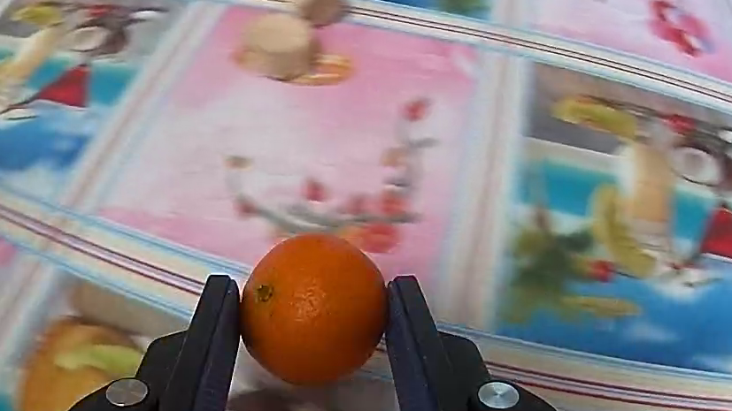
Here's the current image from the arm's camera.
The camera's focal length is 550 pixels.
If a gradient fades the image to black at its top edge, which of the orange at <317, 300> or the beige chunk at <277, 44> would be dimmed more?
the beige chunk
Comparing closeness to the camera, which of these claims is accurate: the orange at <317, 300> is nearer or the beige chunk is nearer?
the orange is nearer
Suppose a leash fixed at the camera lets a toy go as far as the orange at <317, 300> at most. Could the toy get to the beige chunk?
no
